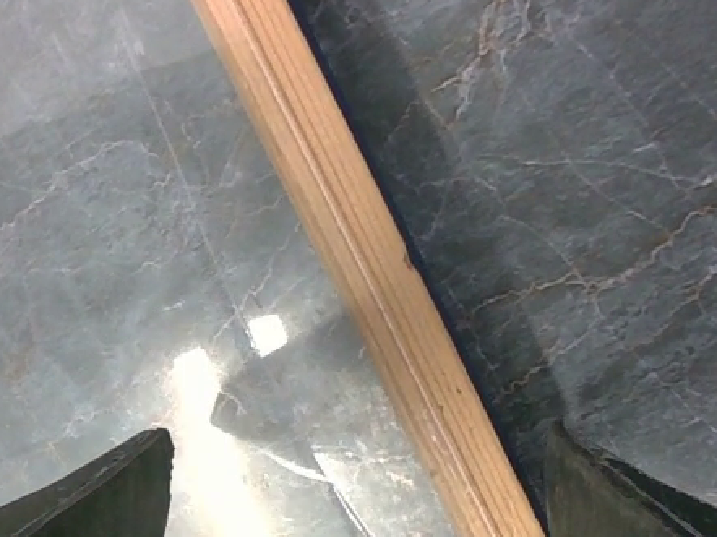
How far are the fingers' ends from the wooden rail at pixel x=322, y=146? around 0.06 m
